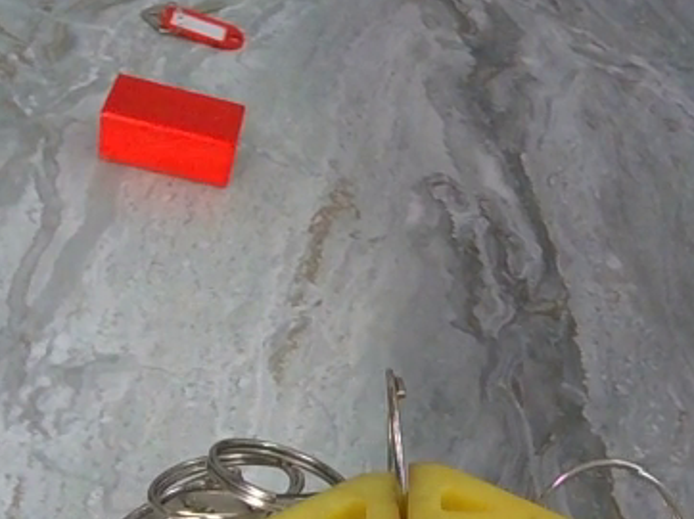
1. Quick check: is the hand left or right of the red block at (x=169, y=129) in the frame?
Right
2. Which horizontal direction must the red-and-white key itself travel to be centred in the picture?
Right
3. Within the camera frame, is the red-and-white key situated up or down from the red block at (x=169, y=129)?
Up
